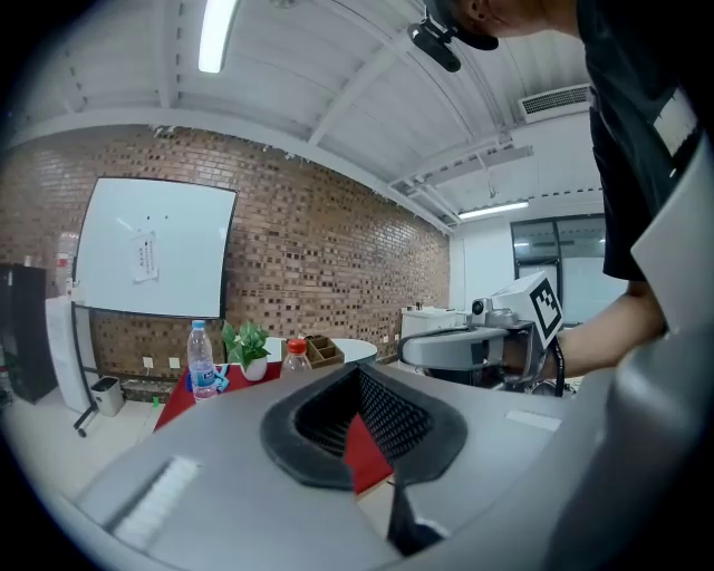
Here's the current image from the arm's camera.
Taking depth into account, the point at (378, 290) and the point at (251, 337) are 6 feet apart.
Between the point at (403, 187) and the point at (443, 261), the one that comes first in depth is the point at (403, 187).
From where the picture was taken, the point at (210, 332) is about 4 feet away.
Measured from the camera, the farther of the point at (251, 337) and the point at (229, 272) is the point at (229, 272).
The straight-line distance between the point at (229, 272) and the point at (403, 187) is 9 feet.
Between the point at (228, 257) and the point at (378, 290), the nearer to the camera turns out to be the point at (228, 257).
